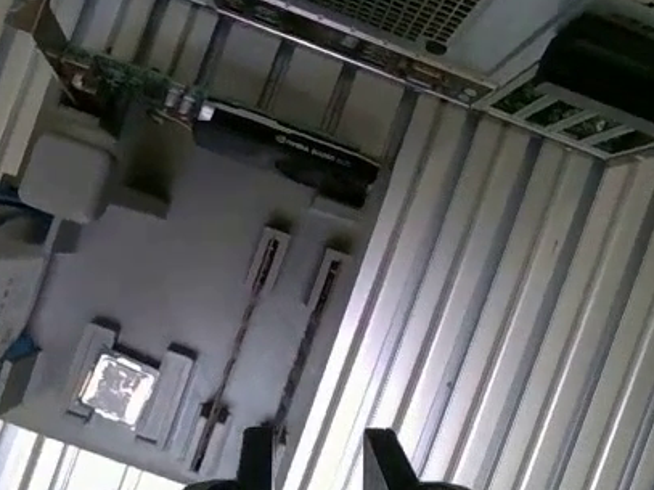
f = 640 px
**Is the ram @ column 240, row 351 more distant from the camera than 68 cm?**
nope

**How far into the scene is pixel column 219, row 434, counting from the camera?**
35.3 cm

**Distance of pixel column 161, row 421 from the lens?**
35.4 cm

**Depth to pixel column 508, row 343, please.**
38.3 cm

